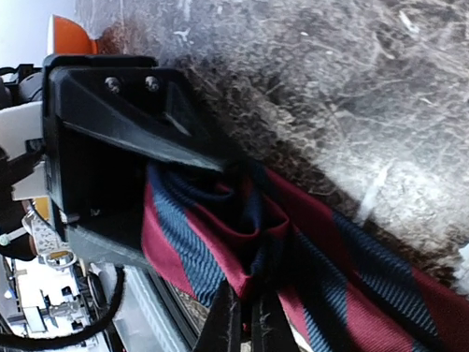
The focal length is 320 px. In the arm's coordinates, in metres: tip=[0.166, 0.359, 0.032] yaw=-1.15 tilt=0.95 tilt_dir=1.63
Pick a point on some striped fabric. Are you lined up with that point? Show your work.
Striped fabric: pixel (256, 233)
Spot straight below the gripper: (297, 268)
Error right in the image ≈ 0.004 m
Error up in the image ≈ 0.023 m
Image right, in the arm's axes = (cos(yaw), sin(yaw)) = (cos(-1.15), sin(-1.15)) = (0.408, -0.913)
Image up, in the arm's axes = (-sin(yaw), cos(yaw)) = (0.913, 0.408)
Move = error right × image right + error up × image up = 0.004 × (0.408, -0.913) + 0.023 × (0.913, 0.408) = (0.023, 0.006) m
Goal = tip + move = (0.166, 0.359) + (0.023, 0.006) = (0.189, 0.365) m
Length of the move = √(0.023² + 0.006²) = 0.024 m
Lined up (within 0.02 m)? 0.024 ≥ 0.02, so no
